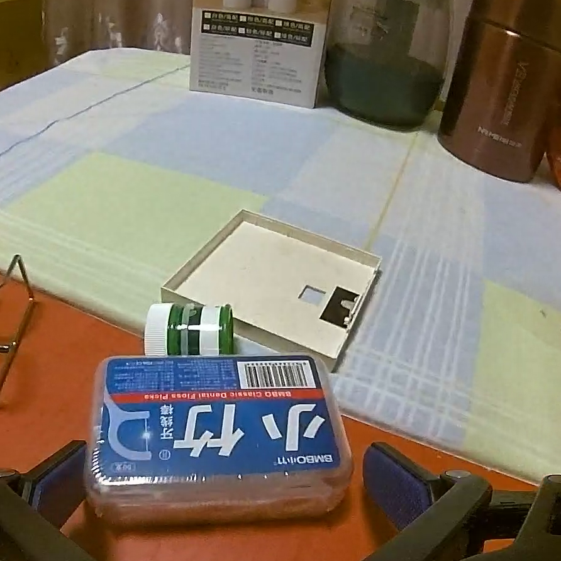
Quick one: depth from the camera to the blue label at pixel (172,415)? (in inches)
5.5 in.
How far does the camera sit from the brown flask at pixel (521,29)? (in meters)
0.277 m.
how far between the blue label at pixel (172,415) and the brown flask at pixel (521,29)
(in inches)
16.2 in.
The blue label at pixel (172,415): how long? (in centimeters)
7.1 cm.
